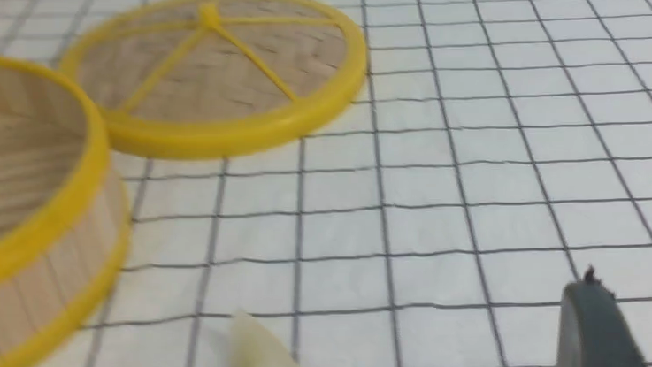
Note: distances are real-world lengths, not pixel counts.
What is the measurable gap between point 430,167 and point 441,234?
0.06 meters

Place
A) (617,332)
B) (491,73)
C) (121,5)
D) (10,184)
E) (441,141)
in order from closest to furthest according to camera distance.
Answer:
(617,332) < (10,184) < (441,141) < (491,73) < (121,5)

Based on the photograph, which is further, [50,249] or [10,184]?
[10,184]

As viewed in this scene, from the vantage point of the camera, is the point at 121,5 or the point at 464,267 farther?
the point at 121,5

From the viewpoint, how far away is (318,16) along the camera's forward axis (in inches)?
24.01

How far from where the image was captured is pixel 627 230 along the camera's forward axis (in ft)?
1.41

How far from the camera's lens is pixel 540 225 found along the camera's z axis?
43.9 cm

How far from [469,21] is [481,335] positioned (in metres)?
0.33

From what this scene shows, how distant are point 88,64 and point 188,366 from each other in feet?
0.92

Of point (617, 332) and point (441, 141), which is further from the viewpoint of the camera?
point (441, 141)

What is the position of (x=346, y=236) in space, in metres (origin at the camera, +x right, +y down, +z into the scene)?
(0.011, 0.029, 0.444)

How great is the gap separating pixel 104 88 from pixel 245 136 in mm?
113

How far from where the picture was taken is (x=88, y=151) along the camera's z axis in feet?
1.33

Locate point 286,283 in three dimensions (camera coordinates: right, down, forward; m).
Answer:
(-0.020, 0.052, 0.420)

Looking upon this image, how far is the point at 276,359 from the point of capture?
0.35m

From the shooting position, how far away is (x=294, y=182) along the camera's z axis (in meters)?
0.49

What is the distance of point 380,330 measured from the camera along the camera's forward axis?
389mm

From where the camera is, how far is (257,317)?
1.319 ft

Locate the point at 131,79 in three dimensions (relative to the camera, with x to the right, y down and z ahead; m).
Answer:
(-0.131, -0.071, 0.548)

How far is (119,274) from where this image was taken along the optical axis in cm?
43.6

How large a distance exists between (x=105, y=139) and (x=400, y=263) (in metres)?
0.17

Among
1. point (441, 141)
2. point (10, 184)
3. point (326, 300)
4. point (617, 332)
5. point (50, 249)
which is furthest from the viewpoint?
point (441, 141)

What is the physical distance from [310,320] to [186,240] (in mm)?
95
